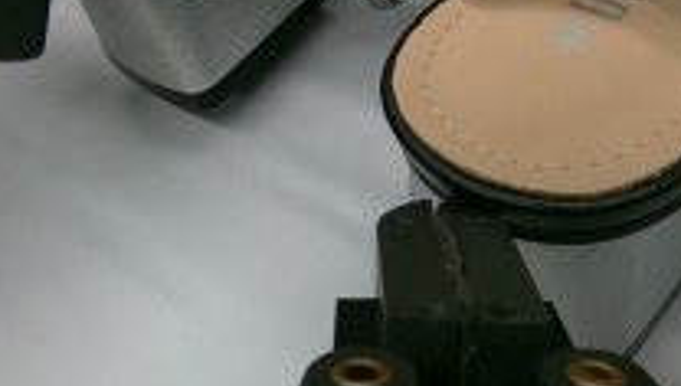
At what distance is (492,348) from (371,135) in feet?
0.404

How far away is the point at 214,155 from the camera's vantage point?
19.8 cm

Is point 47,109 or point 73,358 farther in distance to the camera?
point 47,109

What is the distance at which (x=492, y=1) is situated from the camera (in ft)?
0.325

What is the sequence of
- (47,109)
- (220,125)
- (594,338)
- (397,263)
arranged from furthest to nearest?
(47,109) > (220,125) > (594,338) > (397,263)

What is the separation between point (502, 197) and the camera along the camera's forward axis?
8.2cm

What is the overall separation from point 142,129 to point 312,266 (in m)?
0.075

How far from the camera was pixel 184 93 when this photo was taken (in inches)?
7.62

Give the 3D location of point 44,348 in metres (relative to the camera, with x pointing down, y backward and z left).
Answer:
(0.039, -0.178, 0.073)

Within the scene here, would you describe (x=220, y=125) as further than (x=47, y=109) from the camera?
No

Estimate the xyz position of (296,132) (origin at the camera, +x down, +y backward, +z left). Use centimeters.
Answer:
(-1.6, -19.4, 1.2)

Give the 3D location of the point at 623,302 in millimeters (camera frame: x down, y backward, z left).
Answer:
(16, -103, -42)

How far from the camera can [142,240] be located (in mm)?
188

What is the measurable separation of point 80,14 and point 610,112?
0.212m

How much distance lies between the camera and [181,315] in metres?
0.172

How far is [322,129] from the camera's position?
0.192 meters

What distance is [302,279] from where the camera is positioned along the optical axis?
168 millimetres

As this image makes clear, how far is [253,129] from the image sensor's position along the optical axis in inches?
7.84

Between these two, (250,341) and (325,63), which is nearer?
(250,341)

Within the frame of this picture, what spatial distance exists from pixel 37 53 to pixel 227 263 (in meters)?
0.066

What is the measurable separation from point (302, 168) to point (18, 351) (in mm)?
85

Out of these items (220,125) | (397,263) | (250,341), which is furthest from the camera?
(220,125)

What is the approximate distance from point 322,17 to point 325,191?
0.208 ft
